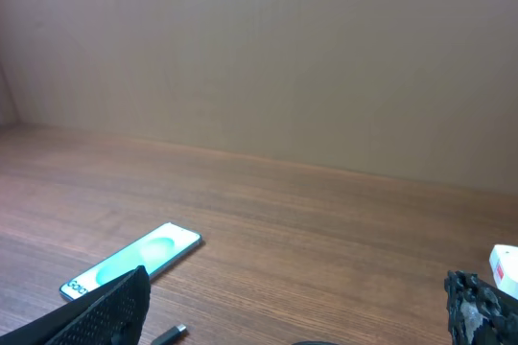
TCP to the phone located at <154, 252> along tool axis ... 0.232 m
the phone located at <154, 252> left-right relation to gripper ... Left
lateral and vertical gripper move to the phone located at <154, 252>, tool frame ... 0.180 m left; 0.177 m down
